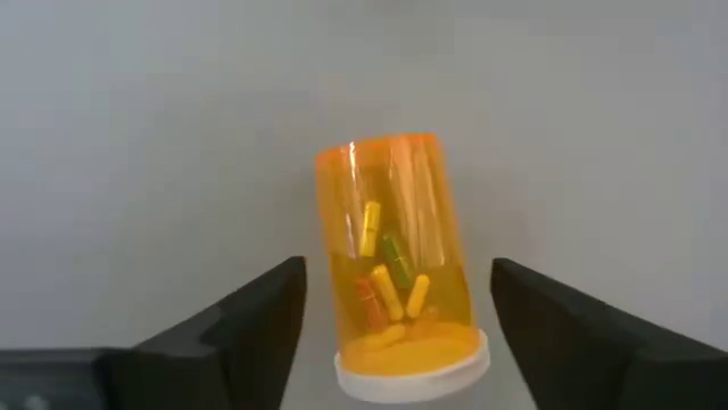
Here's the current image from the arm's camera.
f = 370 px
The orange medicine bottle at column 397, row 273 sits 1.6 centimetres from the gripper's fingertips.
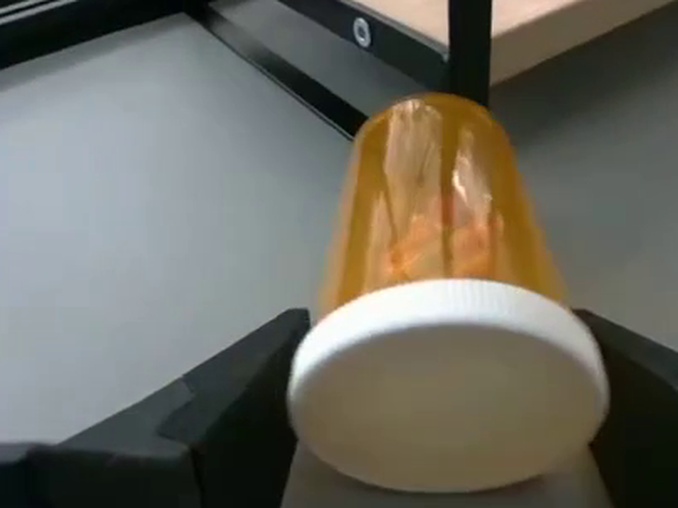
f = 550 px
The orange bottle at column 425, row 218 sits 3.1 centimetres from the gripper's fingertips.
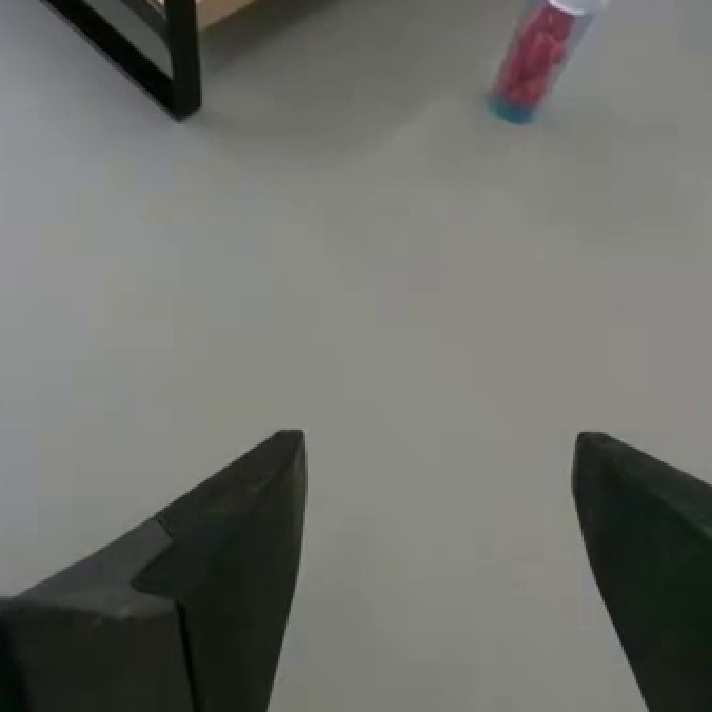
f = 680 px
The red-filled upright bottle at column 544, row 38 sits 18.7 centimetres from the gripper's fingertips.
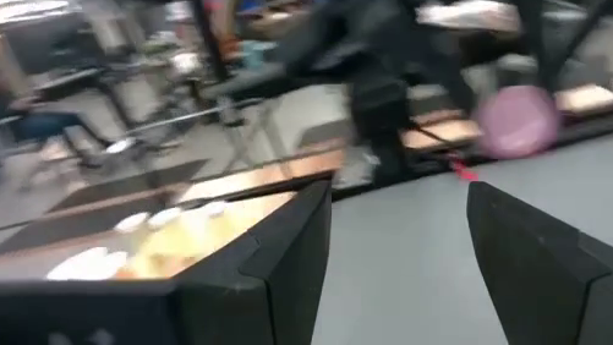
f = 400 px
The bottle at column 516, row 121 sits 5.7 centimetres from the gripper's fingertips.
